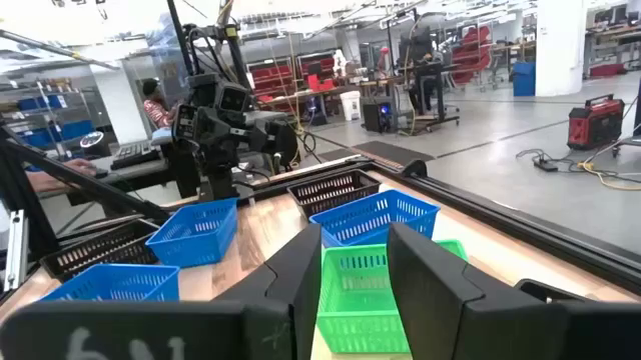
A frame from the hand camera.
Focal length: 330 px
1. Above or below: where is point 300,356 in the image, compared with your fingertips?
Below.
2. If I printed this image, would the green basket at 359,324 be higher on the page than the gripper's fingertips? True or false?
False.
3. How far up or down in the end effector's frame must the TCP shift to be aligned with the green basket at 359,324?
16.3 centimetres down.
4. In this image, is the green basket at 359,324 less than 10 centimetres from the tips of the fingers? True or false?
False.
